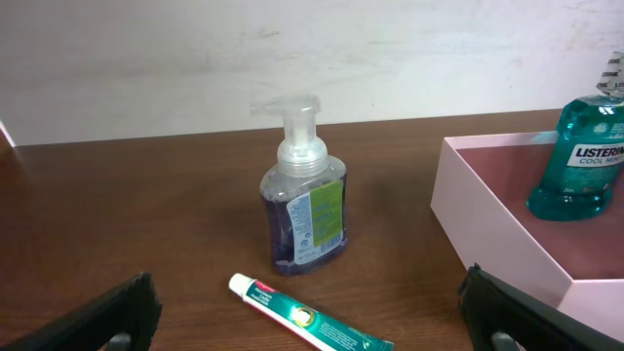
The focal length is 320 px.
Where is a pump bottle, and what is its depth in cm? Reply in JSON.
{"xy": [304, 195], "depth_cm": 25.6}
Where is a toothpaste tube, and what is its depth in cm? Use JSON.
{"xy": [312, 317], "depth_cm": 24.8}
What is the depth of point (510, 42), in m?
0.556
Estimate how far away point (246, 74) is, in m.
0.561
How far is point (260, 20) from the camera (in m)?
0.518
